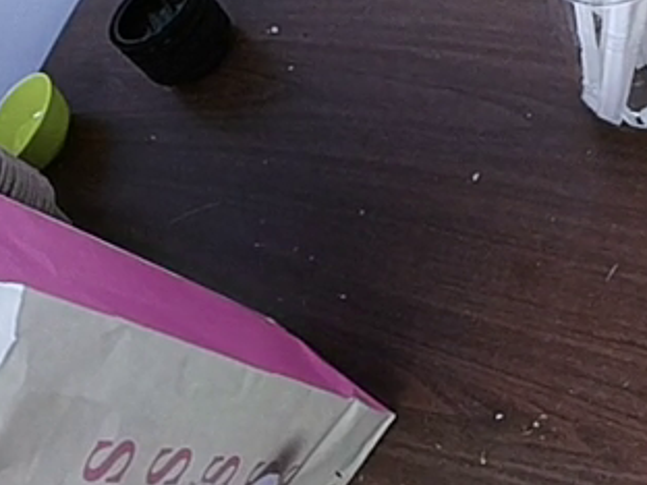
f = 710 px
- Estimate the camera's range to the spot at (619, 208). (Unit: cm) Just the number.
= 37.8
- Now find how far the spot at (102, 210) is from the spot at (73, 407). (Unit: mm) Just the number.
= 423
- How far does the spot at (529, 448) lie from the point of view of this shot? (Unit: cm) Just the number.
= 35.0
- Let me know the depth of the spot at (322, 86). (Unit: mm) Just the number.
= 533
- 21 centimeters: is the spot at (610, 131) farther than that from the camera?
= Yep
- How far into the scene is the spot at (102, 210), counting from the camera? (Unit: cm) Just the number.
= 61.0
